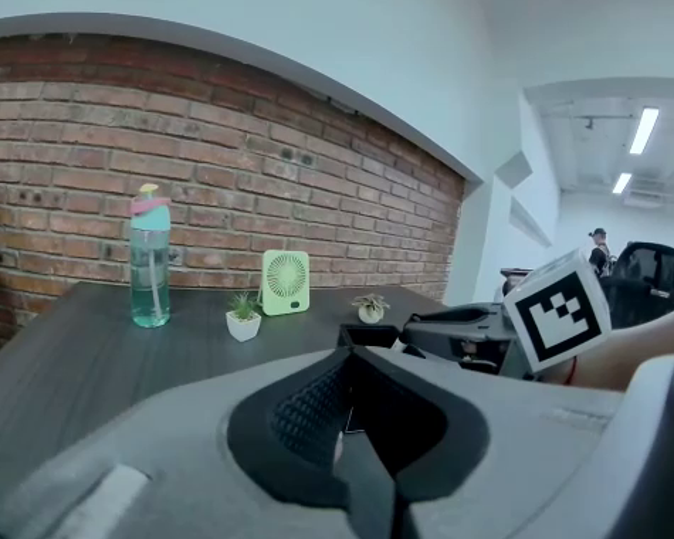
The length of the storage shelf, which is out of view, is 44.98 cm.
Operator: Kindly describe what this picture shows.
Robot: The picture shows a gripper facing a dark table against a brick wall, on which several small objects stand, while another device with a marker cube is visible at the right and a person stands in the background.
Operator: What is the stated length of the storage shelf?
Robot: The stated length of the storage shelf is 44.98 cm.
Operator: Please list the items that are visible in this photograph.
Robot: Visible items include a water bottle, a green fan, two small potted plants, a dark table, a brick wall, black gripper jaws and a cube bearing a black-and-white marker.
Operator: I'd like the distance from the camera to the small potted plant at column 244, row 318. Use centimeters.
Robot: It's roughly 41.5cm from the lens.
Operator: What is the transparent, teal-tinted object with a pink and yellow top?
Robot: A water bottle
